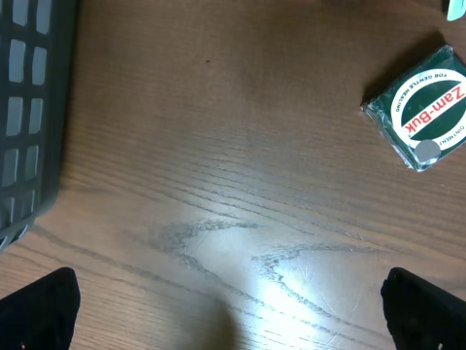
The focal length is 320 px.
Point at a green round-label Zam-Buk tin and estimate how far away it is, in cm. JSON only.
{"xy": [435, 108], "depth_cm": 21.4}
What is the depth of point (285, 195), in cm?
26.7
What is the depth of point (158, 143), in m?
0.278
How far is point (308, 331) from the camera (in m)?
0.284
